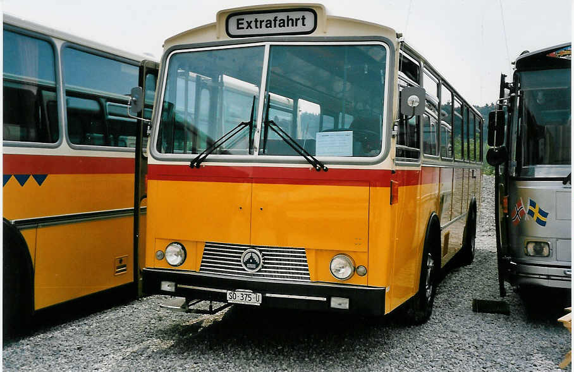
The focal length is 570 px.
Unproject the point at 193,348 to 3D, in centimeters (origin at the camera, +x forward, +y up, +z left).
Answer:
(524, -150, 86)

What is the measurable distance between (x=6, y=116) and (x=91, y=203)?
1.33 meters

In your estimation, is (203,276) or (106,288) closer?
(203,276)

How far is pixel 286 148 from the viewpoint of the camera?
4789mm

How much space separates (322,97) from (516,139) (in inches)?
106

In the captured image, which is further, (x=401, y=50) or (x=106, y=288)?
(x=106, y=288)

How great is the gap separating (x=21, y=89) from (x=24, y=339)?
236cm

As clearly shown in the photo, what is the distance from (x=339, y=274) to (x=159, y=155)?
77.1 inches

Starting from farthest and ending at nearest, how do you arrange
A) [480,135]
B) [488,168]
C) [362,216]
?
[488,168] → [480,135] → [362,216]

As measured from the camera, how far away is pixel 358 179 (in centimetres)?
460

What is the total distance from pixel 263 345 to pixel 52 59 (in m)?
3.48

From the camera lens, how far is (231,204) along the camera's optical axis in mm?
4844

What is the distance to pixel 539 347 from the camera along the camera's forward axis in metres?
5.63

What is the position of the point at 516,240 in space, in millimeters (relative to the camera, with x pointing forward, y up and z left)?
(6230, -597, -2502)

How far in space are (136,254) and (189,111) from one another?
1680 millimetres

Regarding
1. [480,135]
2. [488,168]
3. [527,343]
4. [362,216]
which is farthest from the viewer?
[488,168]

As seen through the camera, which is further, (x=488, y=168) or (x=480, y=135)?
(x=488, y=168)

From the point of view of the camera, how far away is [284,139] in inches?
189

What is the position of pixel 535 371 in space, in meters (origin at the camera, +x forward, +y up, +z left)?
(4.95, -1.61, -2.16)

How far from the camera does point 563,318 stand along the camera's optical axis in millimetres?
4789

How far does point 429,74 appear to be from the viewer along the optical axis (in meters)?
6.41

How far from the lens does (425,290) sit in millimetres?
6109

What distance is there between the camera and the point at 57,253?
5.68 m
